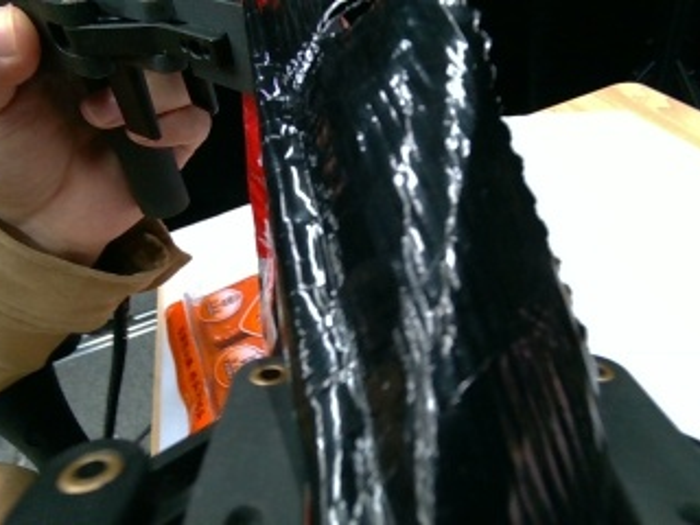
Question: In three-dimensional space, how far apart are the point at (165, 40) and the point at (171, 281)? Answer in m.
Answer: 0.339 m

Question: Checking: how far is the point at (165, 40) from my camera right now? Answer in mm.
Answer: 135 mm

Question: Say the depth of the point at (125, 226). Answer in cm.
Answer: 25.2 cm

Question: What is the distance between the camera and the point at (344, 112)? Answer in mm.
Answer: 72 mm

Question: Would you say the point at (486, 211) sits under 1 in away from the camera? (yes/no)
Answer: No

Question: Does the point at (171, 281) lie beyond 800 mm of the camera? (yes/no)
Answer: No

